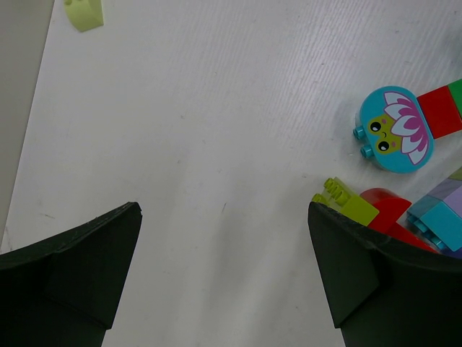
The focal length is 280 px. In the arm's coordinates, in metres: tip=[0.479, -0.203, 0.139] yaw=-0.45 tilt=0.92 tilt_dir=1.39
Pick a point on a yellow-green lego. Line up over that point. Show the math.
Yellow-green lego: at (84, 14)
Spot straight below the gripper: (268, 192)
Error right in the image: about -0.188 m
Error up in the image: about 0.184 m
Image right, in the arm's axes = (cos(yaw), sin(yaw)) = (cos(-0.45), sin(-0.45)) = (0.900, -0.435)
Image up, in the arm's axes = (-sin(yaw), cos(yaw)) = (0.435, 0.900)
Move = error right * image right + error up * image up = -0.188 * (0.900, -0.435) + 0.184 * (0.435, 0.900) = (-0.089, 0.247) m
New position = tip + move = (0.479, -0.203) + (-0.089, 0.247) = (0.390, 0.044) m
Distance to move = sqrt((-0.089)^2 + 0.247^2) = 0.263 m
Lined up before the move (within 0.02 m)? 0.263 >= 0.02, so no
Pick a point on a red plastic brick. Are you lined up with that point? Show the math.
Red plastic brick: at (438, 106)
Spot straight below the gripper: (268, 192)
Error right in the image: about 0.124 m
Error up in the image: about 0.062 m
Image right, in the arm's axes = (cos(yaw), sin(yaw)) = (cos(-0.45), sin(-0.45)) = (0.900, -0.435)
Image up, in the arm's axes = (-sin(yaw), cos(yaw)) = (0.435, 0.900)
Move = error right * image right + error up * image up = 0.124 * (0.900, -0.435) + 0.062 * (0.435, 0.900) = (0.139, 0.002) m
New position = tip + move = (0.479, -0.203) + (0.139, 0.002) = (0.618, -0.201) m
Distance to move = sqrt(0.139^2 + 0.002^2) = 0.139 m
Lined up (within 0.02 m)? 0.139 >= 0.02, so no
